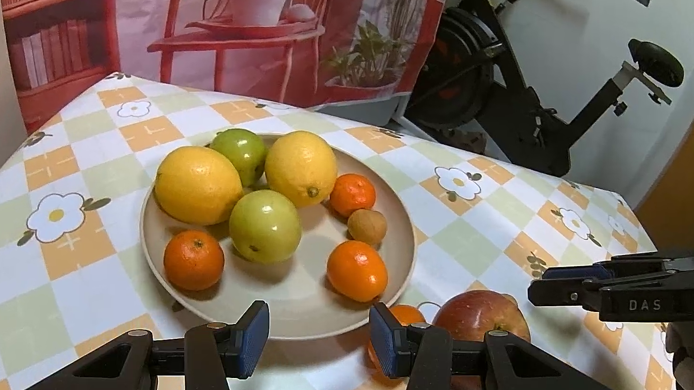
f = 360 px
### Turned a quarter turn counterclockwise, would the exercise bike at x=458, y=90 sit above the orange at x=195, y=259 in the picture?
yes

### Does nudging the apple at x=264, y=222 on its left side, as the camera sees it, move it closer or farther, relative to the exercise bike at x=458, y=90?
closer

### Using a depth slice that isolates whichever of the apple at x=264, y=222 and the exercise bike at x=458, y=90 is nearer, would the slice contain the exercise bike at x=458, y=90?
no

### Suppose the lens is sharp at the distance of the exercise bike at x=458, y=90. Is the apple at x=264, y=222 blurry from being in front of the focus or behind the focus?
in front of the focus

